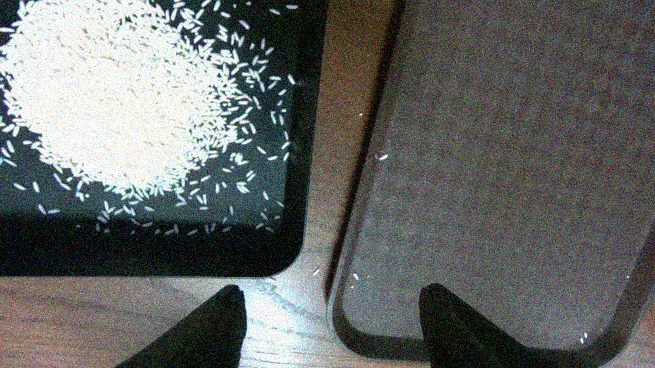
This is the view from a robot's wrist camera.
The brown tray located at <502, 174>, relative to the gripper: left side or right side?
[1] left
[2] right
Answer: 2
